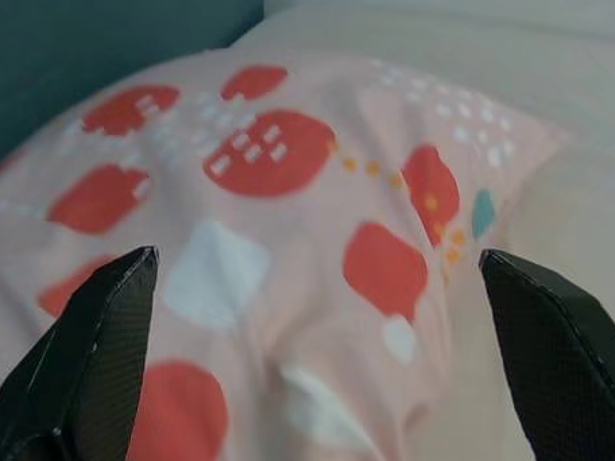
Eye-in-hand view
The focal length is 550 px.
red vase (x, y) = red vase not visible
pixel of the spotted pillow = (251, 227)
